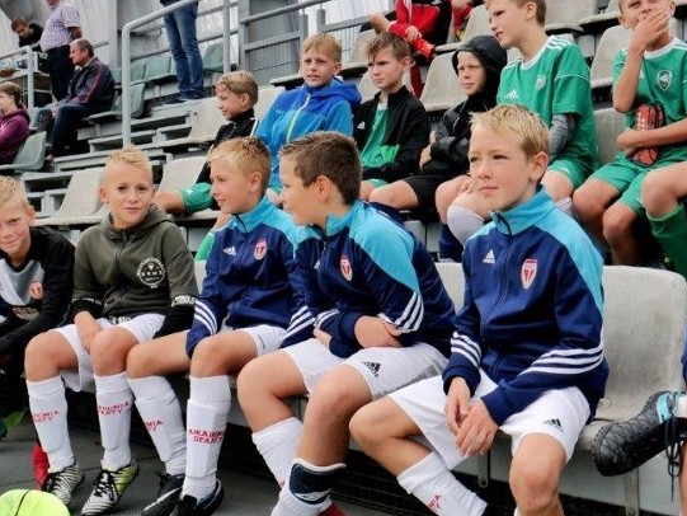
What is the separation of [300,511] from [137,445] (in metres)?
1.44

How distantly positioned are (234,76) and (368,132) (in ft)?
2.78

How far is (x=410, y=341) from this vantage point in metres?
2.33

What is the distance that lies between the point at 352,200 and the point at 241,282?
55cm

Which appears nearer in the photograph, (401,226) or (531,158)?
(531,158)

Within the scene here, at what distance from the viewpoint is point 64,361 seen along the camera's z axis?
116 inches

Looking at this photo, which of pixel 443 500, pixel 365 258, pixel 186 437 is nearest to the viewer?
pixel 443 500

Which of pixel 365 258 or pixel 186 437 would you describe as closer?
pixel 365 258

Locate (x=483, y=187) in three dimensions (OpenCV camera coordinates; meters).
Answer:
(0.30, -0.15, 2.03)

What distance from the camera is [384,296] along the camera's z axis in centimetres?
228

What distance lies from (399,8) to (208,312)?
3125 mm

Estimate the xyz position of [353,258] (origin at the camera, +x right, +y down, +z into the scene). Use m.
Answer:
(0.03, 0.00, 2.33)

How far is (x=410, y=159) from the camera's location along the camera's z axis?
3518 millimetres

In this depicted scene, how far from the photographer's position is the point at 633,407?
2.05m

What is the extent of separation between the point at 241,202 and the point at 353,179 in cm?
50

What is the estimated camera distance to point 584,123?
3.00 meters

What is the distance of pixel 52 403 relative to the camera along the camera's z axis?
9.45 feet

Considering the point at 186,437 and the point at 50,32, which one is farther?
the point at 50,32

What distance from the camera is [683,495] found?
159 centimetres

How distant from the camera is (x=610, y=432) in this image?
1662mm

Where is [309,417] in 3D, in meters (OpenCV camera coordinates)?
(-0.08, 0.36, 2.12)

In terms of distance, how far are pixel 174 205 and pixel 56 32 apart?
19.0 ft

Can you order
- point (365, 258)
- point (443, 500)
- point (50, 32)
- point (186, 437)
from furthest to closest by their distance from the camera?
point (50, 32) → point (186, 437) → point (365, 258) → point (443, 500)
